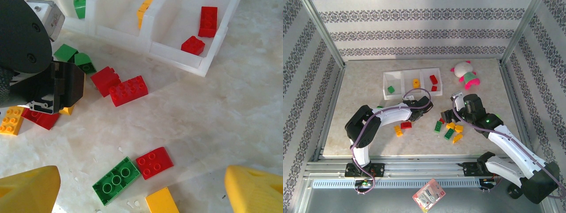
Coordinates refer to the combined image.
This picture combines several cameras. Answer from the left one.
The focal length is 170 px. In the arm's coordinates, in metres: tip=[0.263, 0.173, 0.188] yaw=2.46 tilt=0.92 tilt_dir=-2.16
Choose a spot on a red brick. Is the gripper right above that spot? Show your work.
Red brick: at (155, 162)
Going straight down, the gripper lands at: (157, 187)
Offset right in the picture: about -0.001 m
Offset up in the picture: about 0.031 m
Picture right, in the arm's axes = (cos(yaw), sin(yaw)) = (cos(2.46), sin(2.46)) = (-0.777, 0.630)
Picture up, in the arm's axes = (-sin(yaw), cos(yaw)) = (-0.630, -0.777)
Move = offset right * picture right + offset up * picture up = -0.001 * (-0.777, 0.630) + 0.031 * (-0.630, -0.777) = (-0.019, -0.025) m
Target = tip + move = (0.263, 0.173) + (-0.019, -0.025) = (0.244, 0.148) m
Length of the move = sqrt((-0.019)^2 + (-0.025)^2) = 0.031 m
Lined up (within 0.02 m)? 0.031 >= 0.02, so no
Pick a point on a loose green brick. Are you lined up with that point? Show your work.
Loose green brick: at (116, 179)
Going straight down, the gripper lands at: (157, 187)
Offset right in the picture: about -0.056 m
Offset up in the picture: about 0.009 m
Picture right, in the arm's axes = (cos(yaw), sin(yaw)) = (cos(2.46), sin(2.46)) = (-0.777, 0.630)
Picture up, in the arm's axes = (-sin(yaw), cos(yaw)) = (-0.630, -0.777)
Move = offset right * picture right + offset up * picture up = -0.056 * (-0.777, 0.630) + 0.009 * (-0.630, -0.777) = (0.038, -0.042) m
Target = tip + move = (0.263, 0.173) + (0.038, -0.042) = (0.301, 0.131) m
Length of the move = sqrt(0.038^2 + (-0.042)^2) = 0.057 m
Lined up (within 0.02 m)? 0.057 >= 0.02, so no
